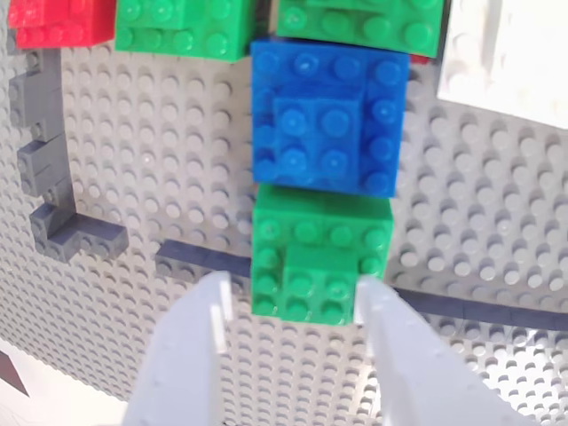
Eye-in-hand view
Would lifting the small green Lego brick at x=401, y=26 straight up in the picture leave it on the left side of the image?
Answer: no
In a left-to-right scan of the image, is the small green Lego brick at x=401, y=26 met after or before the midpoint?
Answer: after
If y grows downward from the top of the photo, does the small green Lego brick at x=401, y=26 have a bigger y than the blue brick at x=330, y=101?
Answer: no
Taking image rows numbered from the bottom, is the row of the blue brick at x=330, y=101 minus the row of the larger green block at x=316, y=240 negative or positive?
Answer: positive
